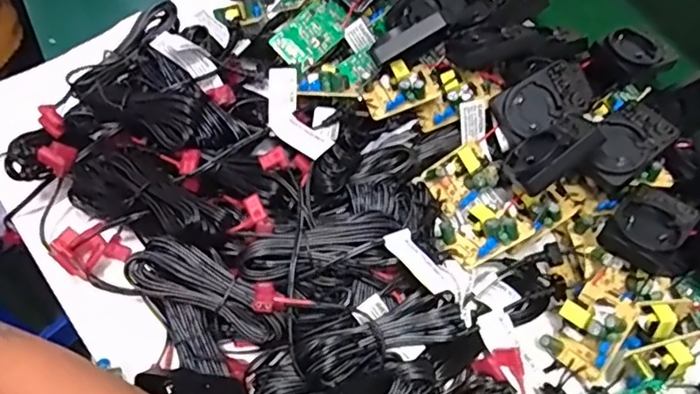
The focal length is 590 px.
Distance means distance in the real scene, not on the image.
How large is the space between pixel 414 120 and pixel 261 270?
0.164 metres

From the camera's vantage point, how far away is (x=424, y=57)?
43.9cm

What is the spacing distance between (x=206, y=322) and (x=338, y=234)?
91 millimetres

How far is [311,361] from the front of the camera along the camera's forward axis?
1.041 feet

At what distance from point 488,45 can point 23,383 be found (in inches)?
13.13

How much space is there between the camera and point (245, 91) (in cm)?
42.0

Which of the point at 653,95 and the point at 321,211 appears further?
the point at 653,95

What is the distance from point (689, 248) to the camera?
374 mm

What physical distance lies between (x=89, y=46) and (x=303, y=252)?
288 millimetres

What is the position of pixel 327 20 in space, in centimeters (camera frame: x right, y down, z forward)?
(-1.7, -13.6, 45.2)

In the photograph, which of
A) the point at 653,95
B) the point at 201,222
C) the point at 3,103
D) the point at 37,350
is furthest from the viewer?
the point at 3,103

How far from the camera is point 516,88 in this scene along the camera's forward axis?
0.389 m

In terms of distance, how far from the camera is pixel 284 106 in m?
0.398

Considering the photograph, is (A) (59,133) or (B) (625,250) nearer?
(B) (625,250)

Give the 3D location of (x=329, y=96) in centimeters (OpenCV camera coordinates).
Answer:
(-1.5, -7.1, 41.3)

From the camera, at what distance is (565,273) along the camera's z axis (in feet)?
1.255

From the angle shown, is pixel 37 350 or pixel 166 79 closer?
pixel 37 350

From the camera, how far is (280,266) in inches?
13.11

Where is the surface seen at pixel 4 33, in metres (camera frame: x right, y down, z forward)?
(-0.403, -0.190, 0.685)

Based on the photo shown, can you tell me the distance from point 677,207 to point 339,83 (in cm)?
23.0

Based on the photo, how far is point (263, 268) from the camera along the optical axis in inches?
12.99

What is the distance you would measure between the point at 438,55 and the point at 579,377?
0.242 m

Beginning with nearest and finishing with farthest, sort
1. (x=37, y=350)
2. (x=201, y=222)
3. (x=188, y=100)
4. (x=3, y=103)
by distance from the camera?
(x=37, y=350) → (x=201, y=222) → (x=188, y=100) → (x=3, y=103)
